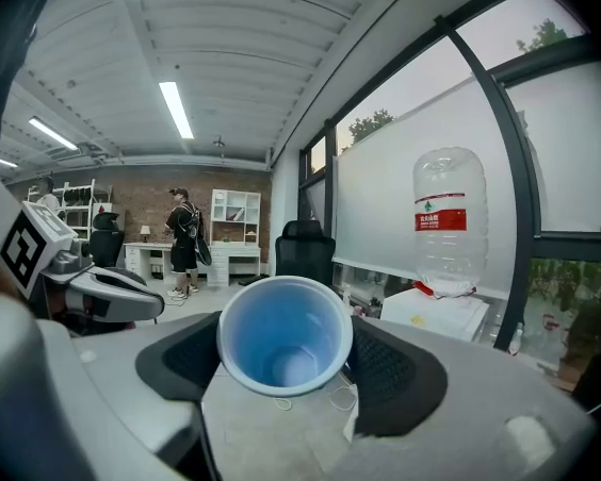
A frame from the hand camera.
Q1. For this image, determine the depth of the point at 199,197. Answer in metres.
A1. 2.759 m

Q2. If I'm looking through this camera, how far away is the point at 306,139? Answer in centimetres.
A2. 232.3 cm

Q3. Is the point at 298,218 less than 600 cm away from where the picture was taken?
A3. yep

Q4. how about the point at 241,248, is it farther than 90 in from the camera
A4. yep

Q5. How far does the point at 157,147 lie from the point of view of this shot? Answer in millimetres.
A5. 2192 mm

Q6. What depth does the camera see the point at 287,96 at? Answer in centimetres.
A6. 165.6 cm

